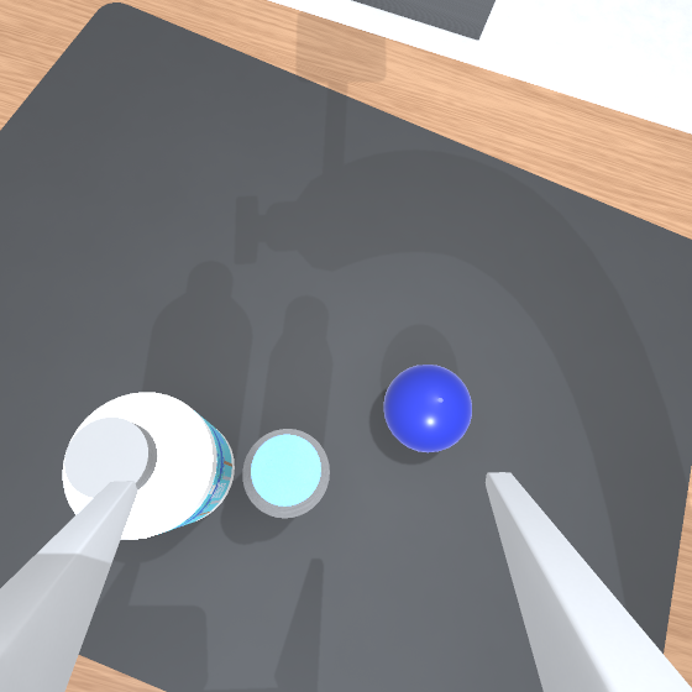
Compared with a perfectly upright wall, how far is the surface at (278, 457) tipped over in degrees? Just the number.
90
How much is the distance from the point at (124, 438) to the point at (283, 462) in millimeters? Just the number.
64
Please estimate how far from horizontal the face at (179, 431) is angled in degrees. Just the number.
53
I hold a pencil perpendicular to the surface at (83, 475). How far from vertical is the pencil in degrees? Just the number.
0
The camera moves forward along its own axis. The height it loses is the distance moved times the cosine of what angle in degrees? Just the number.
18
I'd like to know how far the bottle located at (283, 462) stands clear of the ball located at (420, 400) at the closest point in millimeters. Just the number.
49
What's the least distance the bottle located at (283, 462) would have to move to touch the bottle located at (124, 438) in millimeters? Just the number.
13
